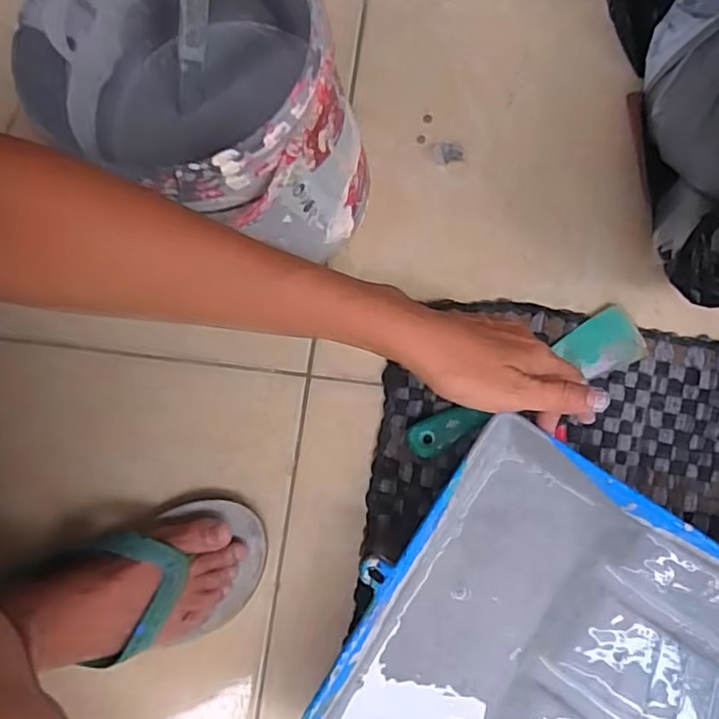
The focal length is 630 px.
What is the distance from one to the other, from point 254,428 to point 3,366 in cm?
23.2

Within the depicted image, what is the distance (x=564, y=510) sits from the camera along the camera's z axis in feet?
1.51

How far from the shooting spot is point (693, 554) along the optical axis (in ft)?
1.36

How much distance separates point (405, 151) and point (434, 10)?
0.13m

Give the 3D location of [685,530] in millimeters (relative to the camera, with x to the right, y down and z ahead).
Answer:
(222, 117, 394)

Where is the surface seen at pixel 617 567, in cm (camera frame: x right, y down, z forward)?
(19.3, 15.5, 43.6)

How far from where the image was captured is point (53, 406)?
59.1 centimetres

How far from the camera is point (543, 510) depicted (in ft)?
1.52

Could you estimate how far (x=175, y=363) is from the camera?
0.57m

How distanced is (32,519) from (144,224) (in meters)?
0.36

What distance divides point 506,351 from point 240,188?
0.603 feet

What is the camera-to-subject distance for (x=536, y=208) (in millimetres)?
528

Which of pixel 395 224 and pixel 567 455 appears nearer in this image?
pixel 567 455

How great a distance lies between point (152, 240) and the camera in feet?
1.05

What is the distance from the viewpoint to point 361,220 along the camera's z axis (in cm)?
55.2

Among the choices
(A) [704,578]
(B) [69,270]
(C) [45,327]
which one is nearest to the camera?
(B) [69,270]

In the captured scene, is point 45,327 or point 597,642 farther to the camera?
point 45,327

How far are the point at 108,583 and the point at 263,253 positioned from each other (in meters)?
0.29

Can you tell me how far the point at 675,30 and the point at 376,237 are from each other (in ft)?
0.96

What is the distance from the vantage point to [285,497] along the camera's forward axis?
20.68 inches

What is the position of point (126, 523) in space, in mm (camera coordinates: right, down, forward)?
(-180, 134, 536)

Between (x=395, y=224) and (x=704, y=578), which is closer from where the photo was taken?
(x=704, y=578)

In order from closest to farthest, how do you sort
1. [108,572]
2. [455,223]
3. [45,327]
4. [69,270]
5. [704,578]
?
[69,270] < [704,578] < [108,572] < [455,223] < [45,327]
